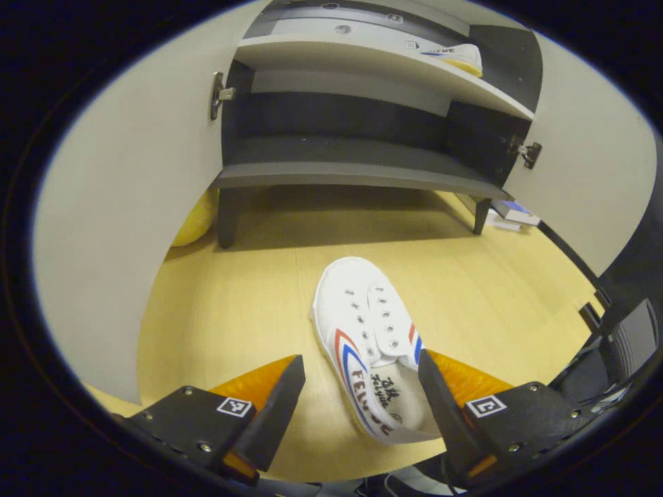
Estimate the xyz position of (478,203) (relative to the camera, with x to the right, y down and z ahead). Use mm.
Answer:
(287, -105, 359)

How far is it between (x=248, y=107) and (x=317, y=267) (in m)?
0.421

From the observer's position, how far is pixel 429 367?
0.111 m

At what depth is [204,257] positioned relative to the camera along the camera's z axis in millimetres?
283

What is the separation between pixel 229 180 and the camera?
8.43 inches

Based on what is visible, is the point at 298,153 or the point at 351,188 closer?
the point at 298,153

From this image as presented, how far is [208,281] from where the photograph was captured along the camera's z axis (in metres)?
0.253

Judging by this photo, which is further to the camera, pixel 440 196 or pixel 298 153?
pixel 440 196

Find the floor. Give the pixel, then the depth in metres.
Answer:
(244, 297), 0.244 metres

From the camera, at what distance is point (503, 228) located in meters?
0.439

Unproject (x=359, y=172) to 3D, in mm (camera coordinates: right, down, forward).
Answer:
(31, -102, 245)

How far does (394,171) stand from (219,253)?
0.277m

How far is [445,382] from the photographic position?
0.291 ft

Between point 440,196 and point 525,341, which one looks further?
point 440,196

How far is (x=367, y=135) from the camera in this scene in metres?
0.459

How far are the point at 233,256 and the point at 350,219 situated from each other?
20.8 cm

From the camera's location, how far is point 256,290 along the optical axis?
0.828 ft

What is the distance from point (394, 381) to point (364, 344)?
0.152 feet
